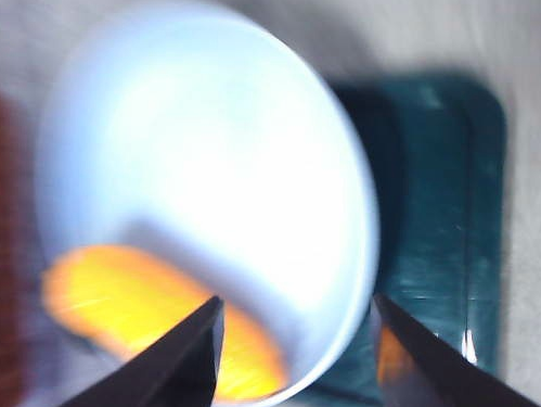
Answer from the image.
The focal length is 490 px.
Report the depth value at the surface at x=299, y=172. (Unit: cm)
roughly 24.9 centimetres
In terms of distance from the camera, does the surface at x=196, y=357 exceed the surface at x=490, y=392? Write 1 for yes and 0 for no.
1
what is distance of the plate located at x=213, y=152 to the camera
(Unit: cm)
Write "n/a" for anything that's not in the picture.
roughly 27.9 centimetres
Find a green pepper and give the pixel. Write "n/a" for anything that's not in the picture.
n/a
